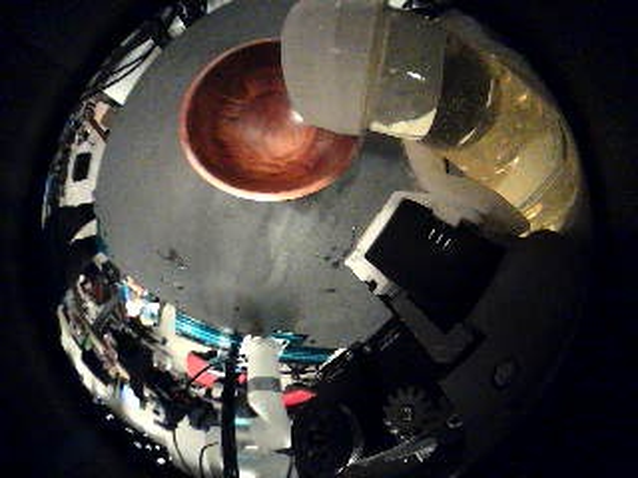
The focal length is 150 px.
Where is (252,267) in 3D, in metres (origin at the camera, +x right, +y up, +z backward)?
(-0.115, -0.057, -0.251)

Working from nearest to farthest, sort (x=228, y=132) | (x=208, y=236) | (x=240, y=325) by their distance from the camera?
(x=228, y=132) → (x=208, y=236) → (x=240, y=325)

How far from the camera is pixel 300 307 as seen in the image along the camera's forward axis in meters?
0.293

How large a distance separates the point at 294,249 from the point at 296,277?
0.180 ft

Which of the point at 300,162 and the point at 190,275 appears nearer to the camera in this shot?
the point at 300,162

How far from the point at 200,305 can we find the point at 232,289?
0.094 meters

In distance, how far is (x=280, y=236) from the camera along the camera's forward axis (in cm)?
24.7

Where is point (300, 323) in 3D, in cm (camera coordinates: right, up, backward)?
(-3.9, -19.2, -30.4)

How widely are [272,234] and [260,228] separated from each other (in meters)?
0.022

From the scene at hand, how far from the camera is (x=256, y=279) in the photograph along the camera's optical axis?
10.17 inches

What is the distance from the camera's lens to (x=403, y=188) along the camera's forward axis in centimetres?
26.8

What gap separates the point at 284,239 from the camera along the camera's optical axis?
25.0cm

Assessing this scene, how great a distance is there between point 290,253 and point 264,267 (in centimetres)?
5.2

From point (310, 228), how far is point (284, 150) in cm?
12.6

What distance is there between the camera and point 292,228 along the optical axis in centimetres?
24.7

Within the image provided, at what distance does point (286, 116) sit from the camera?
0.583 feet

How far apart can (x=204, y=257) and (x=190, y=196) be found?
0.108m

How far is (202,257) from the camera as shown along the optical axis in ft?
0.748

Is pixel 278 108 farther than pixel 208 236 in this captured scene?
No

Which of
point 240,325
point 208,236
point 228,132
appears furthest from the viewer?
point 240,325

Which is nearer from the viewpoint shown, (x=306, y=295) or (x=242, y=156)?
(x=242, y=156)

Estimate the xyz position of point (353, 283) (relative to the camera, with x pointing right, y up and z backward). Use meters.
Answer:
(0.073, -0.099, -0.301)

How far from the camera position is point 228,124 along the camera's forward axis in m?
0.150
